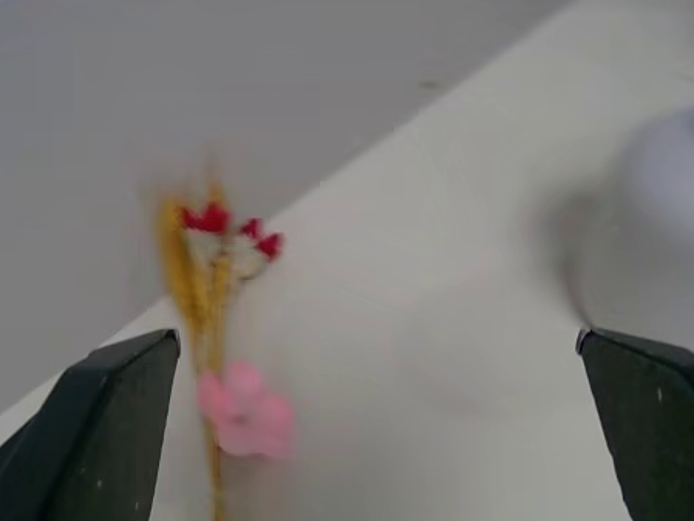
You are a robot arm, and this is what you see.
Of the two, the slim bouquet at pixel (x=217, y=398) and the spot at (x=401, y=118), the one nearest the camera is the slim bouquet at pixel (x=217, y=398).
The spot at (x=626, y=359) sits 90 mm from the camera.
The camera sees the spot at (x=691, y=229) at a depth of 199 mm.
In the real scene, the spot at (x=626, y=359) and the slim bouquet at pixel (x=217, y=398) are separated by 176 mm, point to point.
For the spot at (x=138, y=257) versus the spot at (x=680, y=489), closer to the camera is the spot at (x=680, y=489).
Comparing the spot at (x=261, y=463) with the spot at (x=687, y=429), the object at greater depth is the spot at (x=261, y=463).
